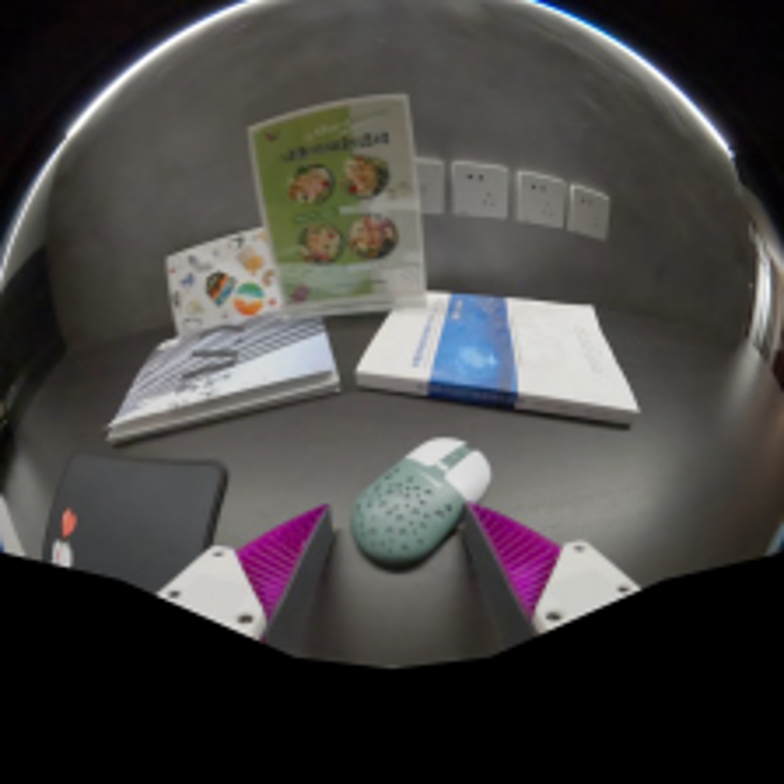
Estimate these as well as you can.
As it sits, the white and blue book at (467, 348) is 3 centimetres tall.
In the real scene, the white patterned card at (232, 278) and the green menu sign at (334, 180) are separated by 23 centimetres, point to point.
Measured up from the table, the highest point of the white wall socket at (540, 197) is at 23 centimetres.
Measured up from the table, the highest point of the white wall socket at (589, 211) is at 23 centimetres.
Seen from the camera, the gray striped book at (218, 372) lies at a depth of 33 centimetres.
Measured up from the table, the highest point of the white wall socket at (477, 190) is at 22 centimetres.
